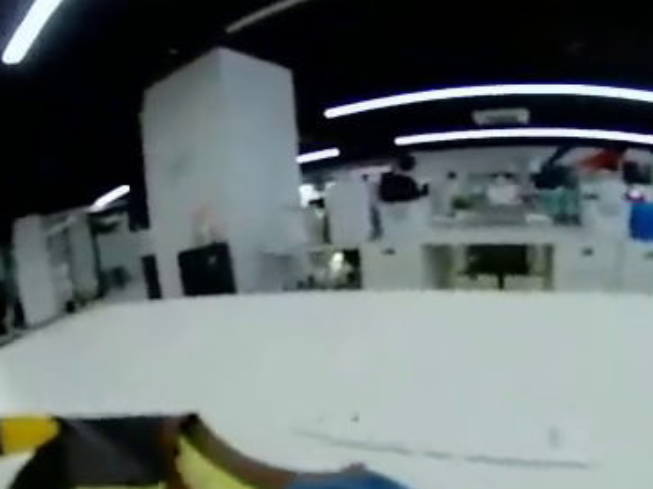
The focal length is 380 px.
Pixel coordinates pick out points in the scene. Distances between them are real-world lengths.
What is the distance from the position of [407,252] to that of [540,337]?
1.720 m

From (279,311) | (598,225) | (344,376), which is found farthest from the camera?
(598,225)

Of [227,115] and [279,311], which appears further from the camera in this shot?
[227,115]

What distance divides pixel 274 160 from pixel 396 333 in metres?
2.871

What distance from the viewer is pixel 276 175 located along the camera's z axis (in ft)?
10.721

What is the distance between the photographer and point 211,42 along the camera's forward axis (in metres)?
2.689

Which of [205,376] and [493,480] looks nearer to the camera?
[493,480]

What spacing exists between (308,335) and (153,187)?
9.606 ft

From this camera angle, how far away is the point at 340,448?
31.7 cm

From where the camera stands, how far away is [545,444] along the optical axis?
25.9cm

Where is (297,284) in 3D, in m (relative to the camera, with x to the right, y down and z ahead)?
(-0.228, 0.318, 2.988)

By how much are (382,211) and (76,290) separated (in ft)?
15.536

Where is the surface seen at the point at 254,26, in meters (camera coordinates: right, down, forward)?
(-0.659, -1.915, 2.835)

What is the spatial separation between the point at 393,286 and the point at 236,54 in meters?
2.331

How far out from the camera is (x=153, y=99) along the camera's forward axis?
304.5 centimetres

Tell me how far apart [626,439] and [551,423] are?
0.268 feet

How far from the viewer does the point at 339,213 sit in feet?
8.068

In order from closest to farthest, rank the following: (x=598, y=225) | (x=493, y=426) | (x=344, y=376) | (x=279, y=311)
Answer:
(x=493, y=426) → (x=344, y=376) → (x=279, y=311) → (x=598, y=225)

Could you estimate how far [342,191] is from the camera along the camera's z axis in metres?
2.434

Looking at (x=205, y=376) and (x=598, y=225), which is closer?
(x=205, y=376)

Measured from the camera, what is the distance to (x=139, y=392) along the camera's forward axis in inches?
19.77

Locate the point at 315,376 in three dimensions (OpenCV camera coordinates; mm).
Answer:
(-17, 177, 488)

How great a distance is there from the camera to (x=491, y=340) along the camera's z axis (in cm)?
52.0
